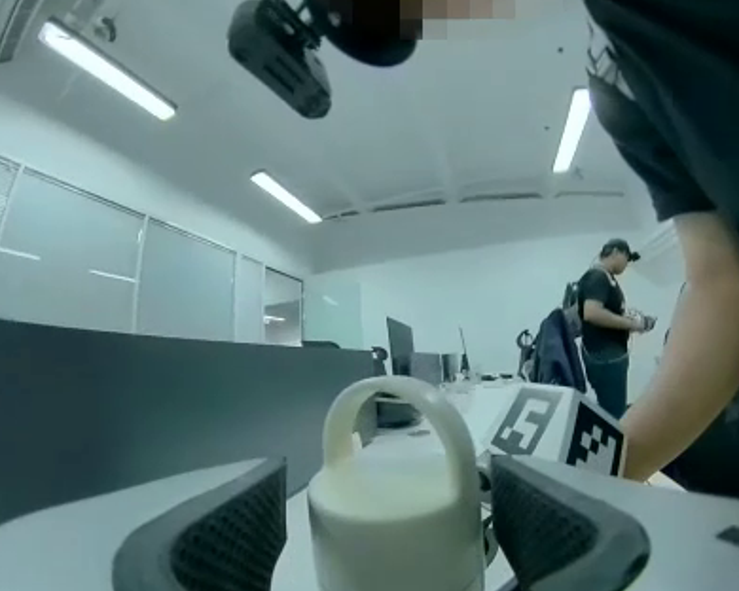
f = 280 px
Say whether pixel (x=410, y=322) is located less than 9 m from the camera that shot this.
Yes
How far does pixel (x=478, y=252) lie from the point of view of this shot? A rough figure will do.
3.9 m
From where this photo was taken, how far away is pixel (x=544, y=364)? A rough figure will do.
1.2 m
Quick check: how far is pixel (x=292, y=165) from pixel (x=550, y=285)? A rough figure will do.
3.8 m
How distant is pixel (x=544, y=364) from pixel (x=230, y=137)? A rough figure will do.
3.8 m
